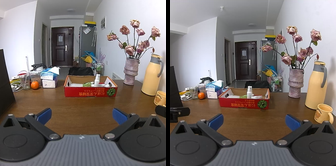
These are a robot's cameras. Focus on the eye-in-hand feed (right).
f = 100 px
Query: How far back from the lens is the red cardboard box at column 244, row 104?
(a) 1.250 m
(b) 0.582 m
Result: b
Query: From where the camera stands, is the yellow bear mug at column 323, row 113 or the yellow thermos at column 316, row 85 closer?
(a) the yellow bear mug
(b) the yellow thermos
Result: a
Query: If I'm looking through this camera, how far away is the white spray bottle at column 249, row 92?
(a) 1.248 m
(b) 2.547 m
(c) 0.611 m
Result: c
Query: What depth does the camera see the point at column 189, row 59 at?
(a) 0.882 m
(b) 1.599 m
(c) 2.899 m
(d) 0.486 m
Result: c
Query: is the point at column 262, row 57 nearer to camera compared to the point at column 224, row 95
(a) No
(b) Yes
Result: a
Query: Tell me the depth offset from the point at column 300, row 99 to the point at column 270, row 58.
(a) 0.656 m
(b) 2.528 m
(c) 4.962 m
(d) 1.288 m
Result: b
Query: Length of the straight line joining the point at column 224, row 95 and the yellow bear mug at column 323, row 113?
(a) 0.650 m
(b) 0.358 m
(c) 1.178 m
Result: a
